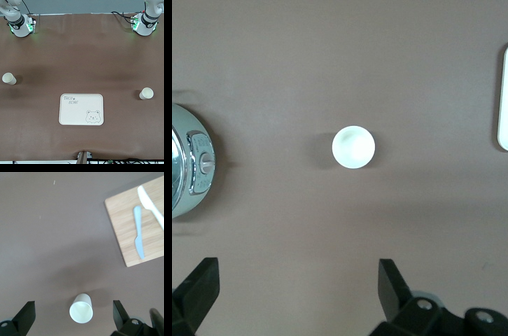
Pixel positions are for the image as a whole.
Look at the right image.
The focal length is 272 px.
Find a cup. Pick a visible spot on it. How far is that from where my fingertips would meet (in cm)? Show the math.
Where the fingertips would meet: pixel (298, 273), depth ≈ 16.4 cm
Cup: pixel (353, 147), depth ≈ 52.4 cm
Ahead = object depth − fingertip depth = 52.4 − 16.4 = 36.0 cm
Right of the fingertips ≈ 8.4 cm
Down from the fingertips ≈ -10.8 cm
Distance = √(ahead² + right² + down²) = √(36.0² + 8.4² + (-10.8)²) = 38.5 cm
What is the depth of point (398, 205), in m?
0.58
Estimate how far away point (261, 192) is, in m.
0.60
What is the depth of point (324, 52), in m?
0.56
